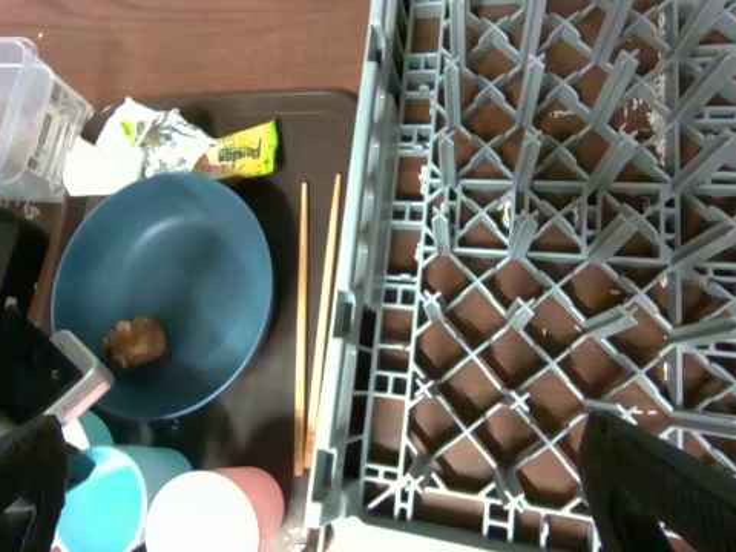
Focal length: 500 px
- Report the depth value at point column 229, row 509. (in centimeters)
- around 30.4 centimeters
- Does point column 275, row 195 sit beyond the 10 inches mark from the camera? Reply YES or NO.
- YES
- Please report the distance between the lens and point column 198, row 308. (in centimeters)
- around 42.5 centimeters
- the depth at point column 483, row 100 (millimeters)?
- around 409 millimeters
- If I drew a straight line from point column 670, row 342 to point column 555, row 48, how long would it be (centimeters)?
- around 24.2 centimeters
